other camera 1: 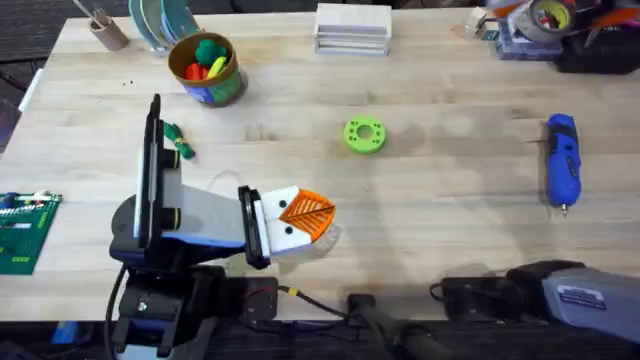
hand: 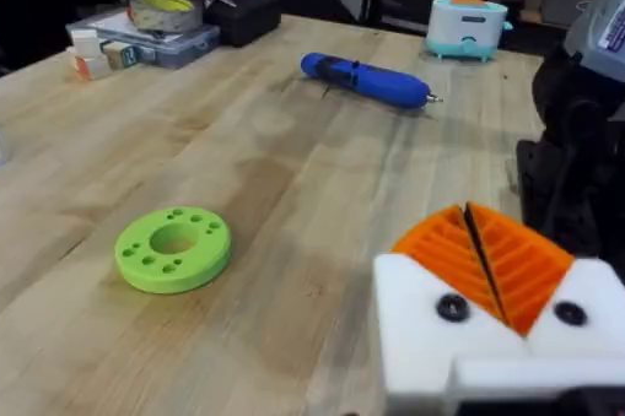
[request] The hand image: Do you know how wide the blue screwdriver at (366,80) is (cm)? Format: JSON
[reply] {"value_cm": 4.3}
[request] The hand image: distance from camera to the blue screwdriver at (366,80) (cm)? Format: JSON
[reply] {"value_cm": 63.7}
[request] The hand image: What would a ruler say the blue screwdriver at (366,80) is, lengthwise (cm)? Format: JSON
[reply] {"value_cm": 21.6}
